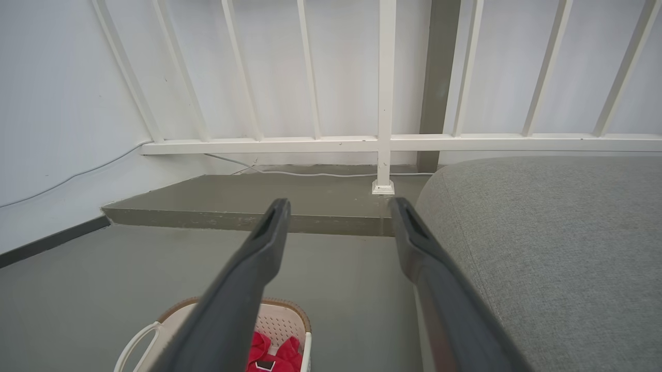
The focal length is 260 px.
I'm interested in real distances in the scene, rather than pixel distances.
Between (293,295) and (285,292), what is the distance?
2.5 cm

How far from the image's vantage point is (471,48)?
60.3cm

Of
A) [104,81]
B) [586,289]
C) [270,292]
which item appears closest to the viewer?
[586,289]

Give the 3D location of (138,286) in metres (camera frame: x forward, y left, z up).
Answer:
(0.678, 0.530, -0.283)

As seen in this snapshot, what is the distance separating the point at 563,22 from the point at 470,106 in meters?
0.325

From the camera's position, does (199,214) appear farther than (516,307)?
Yes

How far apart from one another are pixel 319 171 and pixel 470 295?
37.36 inches

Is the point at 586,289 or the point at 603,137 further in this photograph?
the point at 603,137

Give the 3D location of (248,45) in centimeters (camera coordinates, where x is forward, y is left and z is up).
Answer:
(89.2, 29.2, 49.2)

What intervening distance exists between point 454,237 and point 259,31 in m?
0.900

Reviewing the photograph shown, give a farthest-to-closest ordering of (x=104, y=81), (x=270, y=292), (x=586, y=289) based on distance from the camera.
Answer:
(x=104, y=81)
(x=270, y=292)
(x=586, y=289)

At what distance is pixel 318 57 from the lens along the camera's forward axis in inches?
35.03

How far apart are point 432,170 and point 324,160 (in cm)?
42.8

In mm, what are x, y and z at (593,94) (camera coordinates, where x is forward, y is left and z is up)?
(698, -765, 260)

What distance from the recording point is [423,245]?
0.266 ft

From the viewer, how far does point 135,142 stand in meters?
0.887

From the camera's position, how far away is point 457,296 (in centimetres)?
6.5

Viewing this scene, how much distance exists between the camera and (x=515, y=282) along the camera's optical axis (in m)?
0.232

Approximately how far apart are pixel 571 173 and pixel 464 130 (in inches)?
23.28

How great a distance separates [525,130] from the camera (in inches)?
27.02

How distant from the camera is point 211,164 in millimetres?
1068

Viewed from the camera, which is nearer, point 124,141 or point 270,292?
point 270,292

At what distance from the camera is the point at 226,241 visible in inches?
31.78
